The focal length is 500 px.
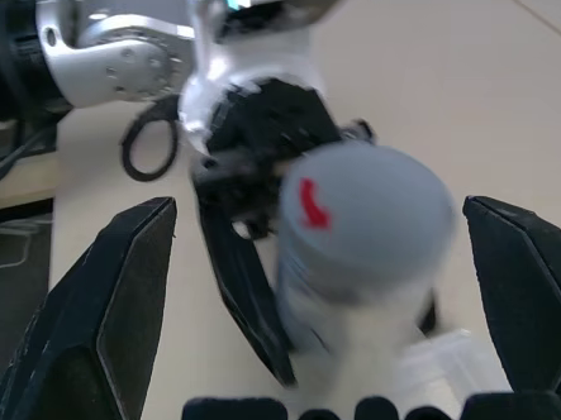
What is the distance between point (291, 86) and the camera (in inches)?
8.39

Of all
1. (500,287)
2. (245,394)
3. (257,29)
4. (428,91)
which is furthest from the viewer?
(428,91)

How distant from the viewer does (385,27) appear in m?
0.67

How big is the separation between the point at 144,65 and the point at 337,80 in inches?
13.56

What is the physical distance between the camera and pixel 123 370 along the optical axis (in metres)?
0.09

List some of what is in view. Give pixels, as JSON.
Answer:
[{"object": "cap", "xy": [364, 205]}]

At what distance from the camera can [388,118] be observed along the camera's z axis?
20.47 inches

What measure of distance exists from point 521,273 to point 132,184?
1.322 feet

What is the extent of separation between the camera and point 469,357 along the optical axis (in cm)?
31.5

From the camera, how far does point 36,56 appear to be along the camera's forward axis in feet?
0.86

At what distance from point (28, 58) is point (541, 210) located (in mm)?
400

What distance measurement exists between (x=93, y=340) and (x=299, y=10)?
0.15 m

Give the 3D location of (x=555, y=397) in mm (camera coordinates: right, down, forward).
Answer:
(34, 23, 63)

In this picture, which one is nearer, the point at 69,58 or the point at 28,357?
the point at 28,357

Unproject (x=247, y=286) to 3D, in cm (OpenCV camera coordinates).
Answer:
(-1.2, 2.7, 18.3)

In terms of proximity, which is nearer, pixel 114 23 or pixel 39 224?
pixel 114 23

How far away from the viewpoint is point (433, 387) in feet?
1.05

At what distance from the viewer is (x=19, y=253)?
1.32 meters
